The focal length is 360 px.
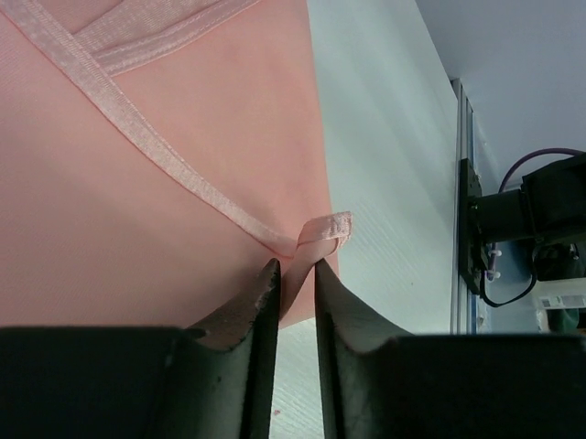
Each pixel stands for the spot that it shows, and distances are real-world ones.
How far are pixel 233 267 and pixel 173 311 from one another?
3.2 cm

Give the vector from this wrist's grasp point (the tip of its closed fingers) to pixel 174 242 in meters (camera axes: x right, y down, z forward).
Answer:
(-0.042, -0.011, -0.022)

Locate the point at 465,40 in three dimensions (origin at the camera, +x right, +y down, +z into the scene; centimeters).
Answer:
(27.6, -29.7, 58.4)

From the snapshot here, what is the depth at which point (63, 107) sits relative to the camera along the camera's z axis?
0.355 ft

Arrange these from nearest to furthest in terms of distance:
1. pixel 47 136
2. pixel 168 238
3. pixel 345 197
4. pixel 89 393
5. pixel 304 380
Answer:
pixel 89 393 → pixel 47 136 → pixel 168 238 → pixel 304 380 → pixel 345 197

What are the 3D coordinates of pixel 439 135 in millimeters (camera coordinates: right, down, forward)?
(184, -111, 464)

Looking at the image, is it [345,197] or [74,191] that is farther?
[345,197]

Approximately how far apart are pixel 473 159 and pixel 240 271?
1.775 feet

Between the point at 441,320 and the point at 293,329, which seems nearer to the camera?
the point at 293,329

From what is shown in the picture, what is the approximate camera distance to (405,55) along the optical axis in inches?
16.35

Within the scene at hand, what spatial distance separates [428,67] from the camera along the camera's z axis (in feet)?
1.598

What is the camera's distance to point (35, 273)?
0.304ft

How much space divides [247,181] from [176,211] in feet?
0.136

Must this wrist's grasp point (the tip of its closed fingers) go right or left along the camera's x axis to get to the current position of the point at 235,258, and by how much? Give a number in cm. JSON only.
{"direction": "left", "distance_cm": 2.4}

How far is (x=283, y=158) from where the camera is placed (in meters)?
0.187

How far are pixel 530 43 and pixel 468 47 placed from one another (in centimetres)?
9.1

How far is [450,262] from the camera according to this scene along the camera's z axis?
1.290 feet

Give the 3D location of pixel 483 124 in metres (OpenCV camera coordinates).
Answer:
(0.361, -0.187, 0.692)

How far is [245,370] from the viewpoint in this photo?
0.052 m

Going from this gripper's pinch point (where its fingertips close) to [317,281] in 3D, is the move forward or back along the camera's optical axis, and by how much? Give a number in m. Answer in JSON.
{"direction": "back", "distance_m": 0.027}

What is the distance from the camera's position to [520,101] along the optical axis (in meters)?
0.641

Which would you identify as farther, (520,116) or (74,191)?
(520,116)

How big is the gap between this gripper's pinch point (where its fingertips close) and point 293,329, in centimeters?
4.4

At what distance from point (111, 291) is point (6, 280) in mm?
26

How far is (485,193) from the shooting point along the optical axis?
0.614 m

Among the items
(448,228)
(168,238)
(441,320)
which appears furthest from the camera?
(448,228)
